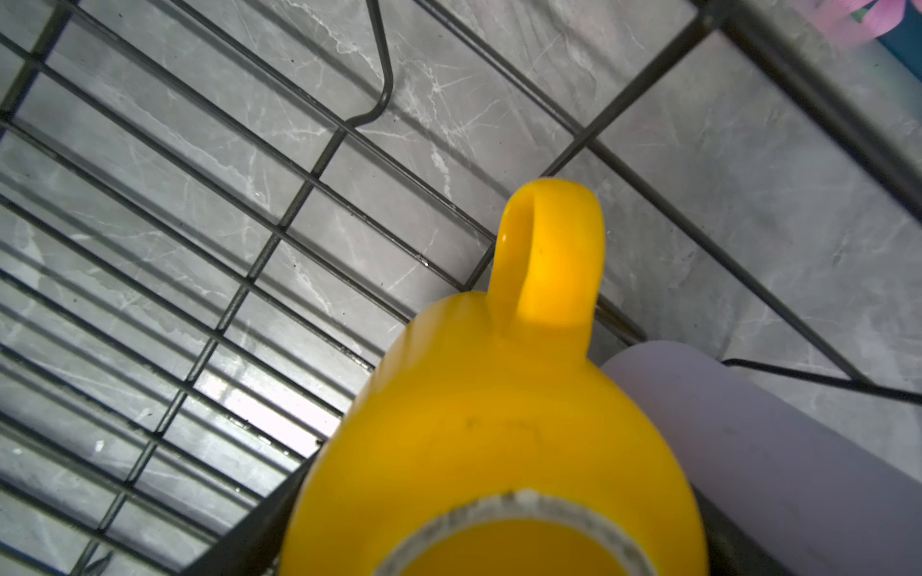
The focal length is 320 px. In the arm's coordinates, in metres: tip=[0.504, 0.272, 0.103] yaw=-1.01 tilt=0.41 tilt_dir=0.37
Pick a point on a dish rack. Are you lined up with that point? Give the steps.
Dish rack: pixel (113, 553)
Going straight down, the gripper lands at: (466, 369)
Error right in the picture ≈ -0.176 m
Error up in the picture ≈ -0.082 m
Picture right, in the arm's axes = (cos(yaw), sin(yaw)) = (cos(-1.01), sin(-1.01)) = (0.532, -0.847)
Picture up, in the arm's axes = (-sin(yaw), cos(yaw)) = (0.847, 0.532)
Move = error right × picture right + error up × picture up = -0.176 × (0.532, -0.847) + (-0.082) × (0.847, 0.532) = (-0.163, 0.105) m
Goal = tip + move = (0.504, 0.272) + (-0.163, 0.105) = (0.341, 0.377) m
Length of the move = √((-0.163)² + 0.105²) = 0.194 m
Lined up (within 0.02 m)? 0.194 ≥ 0.02, so no
